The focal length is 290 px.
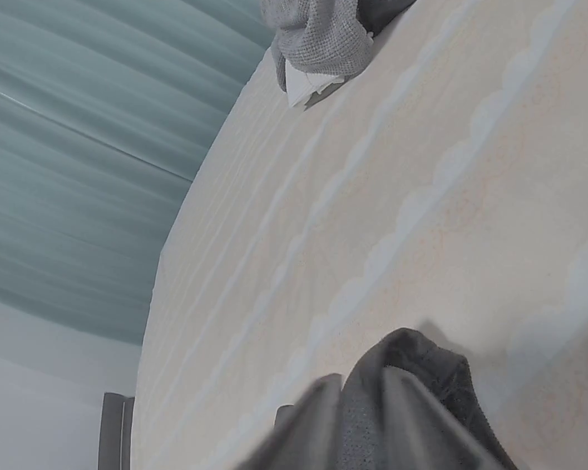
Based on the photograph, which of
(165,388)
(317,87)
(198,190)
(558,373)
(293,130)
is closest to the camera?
(558,373)

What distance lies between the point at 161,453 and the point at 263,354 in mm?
400

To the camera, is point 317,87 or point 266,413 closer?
point 266,413

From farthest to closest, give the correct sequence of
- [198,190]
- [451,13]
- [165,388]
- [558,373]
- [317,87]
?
[198,190], [165,388], [317,87], [451,13], [558,373]

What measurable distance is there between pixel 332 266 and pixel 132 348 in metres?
2.68

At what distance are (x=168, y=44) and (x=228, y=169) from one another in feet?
3.37

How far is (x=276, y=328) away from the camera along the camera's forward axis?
20.0 cm

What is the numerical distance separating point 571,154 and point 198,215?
72.9cm

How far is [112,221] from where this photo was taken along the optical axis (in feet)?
5.29

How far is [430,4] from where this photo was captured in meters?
0.17

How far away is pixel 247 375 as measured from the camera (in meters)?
0.22

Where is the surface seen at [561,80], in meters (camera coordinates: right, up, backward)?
(0.103, 0.063, -0.074)

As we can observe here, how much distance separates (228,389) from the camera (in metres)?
0.24

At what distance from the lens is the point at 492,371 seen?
0.07 meters

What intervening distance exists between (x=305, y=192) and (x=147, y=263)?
1.90m

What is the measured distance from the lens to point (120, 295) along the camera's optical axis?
1.96 metres

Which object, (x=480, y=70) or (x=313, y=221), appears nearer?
(x=480, y=70)

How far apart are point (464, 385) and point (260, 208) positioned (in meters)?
0.26

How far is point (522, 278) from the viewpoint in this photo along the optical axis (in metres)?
0.07

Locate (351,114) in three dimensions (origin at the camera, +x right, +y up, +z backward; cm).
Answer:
(4.3, 9.4, -21.1)

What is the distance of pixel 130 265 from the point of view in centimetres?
182.1

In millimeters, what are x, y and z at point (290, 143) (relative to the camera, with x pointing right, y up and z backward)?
(-6, 99, -308)

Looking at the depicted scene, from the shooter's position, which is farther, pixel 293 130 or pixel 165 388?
pixel 165 388
